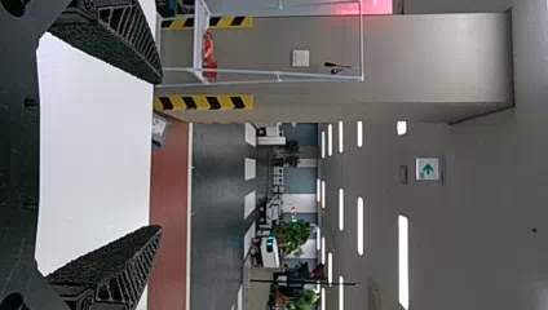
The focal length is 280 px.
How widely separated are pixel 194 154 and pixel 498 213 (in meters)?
2.929

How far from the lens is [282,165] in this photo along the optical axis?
10559 mm

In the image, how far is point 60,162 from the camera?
35.3 centimetres

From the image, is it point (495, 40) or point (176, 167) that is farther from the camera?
point (176, 167)

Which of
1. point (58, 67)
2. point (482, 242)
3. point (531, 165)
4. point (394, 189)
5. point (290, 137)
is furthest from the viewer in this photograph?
point (290, 137)

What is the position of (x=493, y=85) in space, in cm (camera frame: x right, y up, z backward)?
(157.3, 48.9, -199.0)

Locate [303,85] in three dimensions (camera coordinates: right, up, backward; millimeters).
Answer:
(215, 506, -2083)

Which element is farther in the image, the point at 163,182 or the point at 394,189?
the point at 394,189

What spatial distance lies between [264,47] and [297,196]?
861.9cm

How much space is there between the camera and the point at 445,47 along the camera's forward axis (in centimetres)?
202.8

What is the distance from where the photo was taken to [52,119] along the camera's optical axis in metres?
0.340

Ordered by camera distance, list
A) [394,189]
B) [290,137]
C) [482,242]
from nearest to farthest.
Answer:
1. [482,242]
2. [394,189]
3. [290,137]

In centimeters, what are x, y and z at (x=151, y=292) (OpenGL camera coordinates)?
(-96.9, -110.2, -220.2)

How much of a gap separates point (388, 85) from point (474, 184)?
1.253 meters

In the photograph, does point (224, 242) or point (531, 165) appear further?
point (224, 242)

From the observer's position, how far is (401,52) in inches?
80.52

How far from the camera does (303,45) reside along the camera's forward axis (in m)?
2.114

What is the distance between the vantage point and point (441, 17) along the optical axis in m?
2.048

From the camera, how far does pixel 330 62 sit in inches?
79.68

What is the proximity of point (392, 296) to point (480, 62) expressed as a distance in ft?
12.294

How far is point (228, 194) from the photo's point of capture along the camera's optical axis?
196.56 inches

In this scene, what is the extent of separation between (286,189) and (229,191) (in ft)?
18.159

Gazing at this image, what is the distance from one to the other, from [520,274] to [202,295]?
10.486 ft
